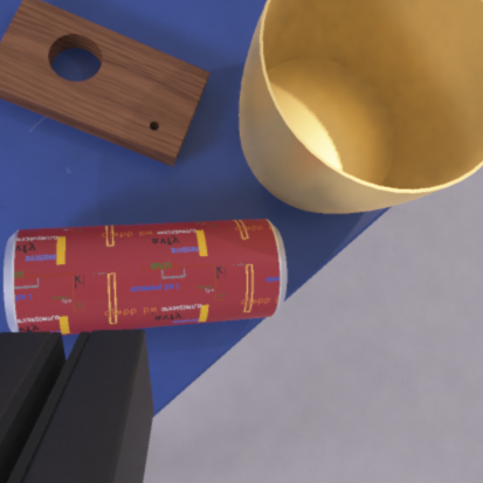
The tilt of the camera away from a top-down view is 16°.
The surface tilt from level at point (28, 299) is 23°.
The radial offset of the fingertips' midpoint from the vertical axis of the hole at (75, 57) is 163 mm.
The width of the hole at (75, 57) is 29 mm.
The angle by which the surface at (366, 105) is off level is 0°.
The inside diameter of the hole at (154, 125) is 5 mm.
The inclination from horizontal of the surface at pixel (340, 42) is 79°.
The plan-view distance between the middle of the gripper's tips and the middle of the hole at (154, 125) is 126 mm.
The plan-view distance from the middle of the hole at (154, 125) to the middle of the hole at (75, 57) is 58 mm.
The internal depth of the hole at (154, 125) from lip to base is 9 mm.
